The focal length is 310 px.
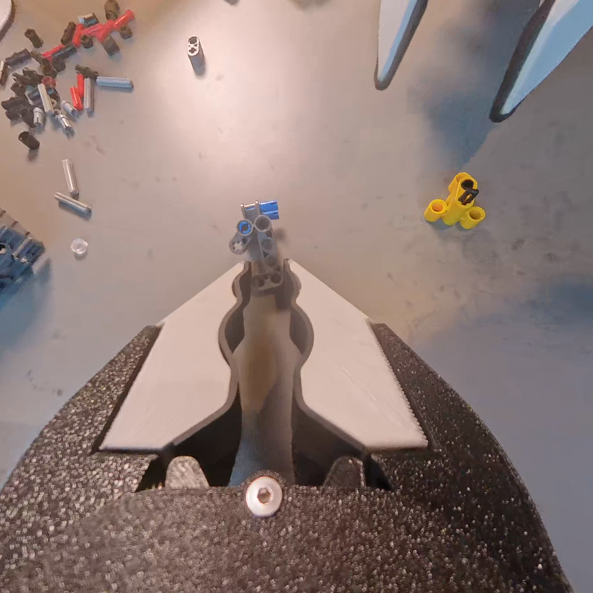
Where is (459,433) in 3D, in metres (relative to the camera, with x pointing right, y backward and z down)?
(0.034, -0.069, 0.029)

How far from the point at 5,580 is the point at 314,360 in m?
0.07

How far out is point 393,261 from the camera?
153mm

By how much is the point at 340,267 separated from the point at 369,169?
5.5cm

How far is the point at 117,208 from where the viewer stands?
0.562 ft

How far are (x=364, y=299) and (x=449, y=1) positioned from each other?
0.18 m

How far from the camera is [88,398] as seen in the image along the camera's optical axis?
0.228 feet

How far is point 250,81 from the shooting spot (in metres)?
0.19

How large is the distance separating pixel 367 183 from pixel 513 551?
0.490ft

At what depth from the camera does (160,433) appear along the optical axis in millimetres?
64

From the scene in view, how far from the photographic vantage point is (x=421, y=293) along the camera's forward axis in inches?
5.85

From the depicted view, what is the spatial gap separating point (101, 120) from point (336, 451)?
226 mm

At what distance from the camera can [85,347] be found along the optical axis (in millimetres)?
153

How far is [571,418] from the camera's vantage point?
132 mm

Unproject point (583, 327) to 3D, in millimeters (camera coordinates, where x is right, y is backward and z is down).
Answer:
(119, -140, 13)

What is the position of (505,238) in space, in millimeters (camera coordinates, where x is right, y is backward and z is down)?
(95, -152, -27)

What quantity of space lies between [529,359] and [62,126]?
279 millimetres

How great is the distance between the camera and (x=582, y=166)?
0.16m
